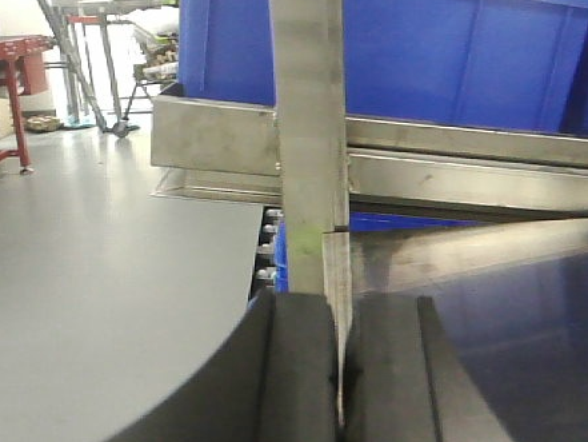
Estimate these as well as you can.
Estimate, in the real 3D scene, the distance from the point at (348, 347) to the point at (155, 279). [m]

Straight line: 2.16 metres.

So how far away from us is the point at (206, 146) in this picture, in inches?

It's 26 inches away.

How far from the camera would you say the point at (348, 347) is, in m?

Estimated at 0.10 metres.

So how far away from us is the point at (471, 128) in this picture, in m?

The depth is 0.66 metres.

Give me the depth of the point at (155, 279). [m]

About 2.21 metres from the camera.

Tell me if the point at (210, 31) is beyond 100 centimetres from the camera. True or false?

false

